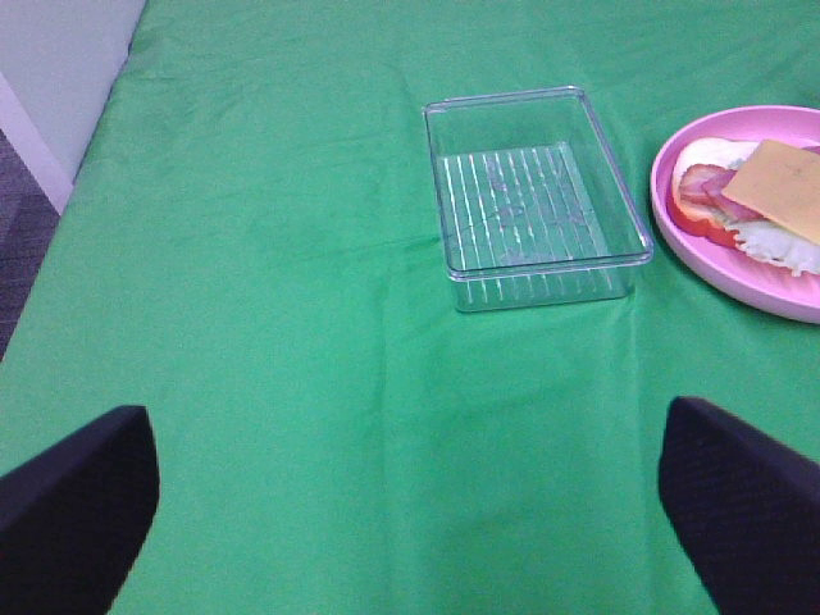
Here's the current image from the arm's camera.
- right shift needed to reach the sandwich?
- yes
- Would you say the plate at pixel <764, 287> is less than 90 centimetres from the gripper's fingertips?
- yes
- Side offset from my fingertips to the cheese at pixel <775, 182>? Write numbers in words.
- twenty-six centimetres to the right
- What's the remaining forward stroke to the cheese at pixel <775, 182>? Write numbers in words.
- thirty-three centimetres
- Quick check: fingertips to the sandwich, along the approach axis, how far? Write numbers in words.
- thirty-three centimetres
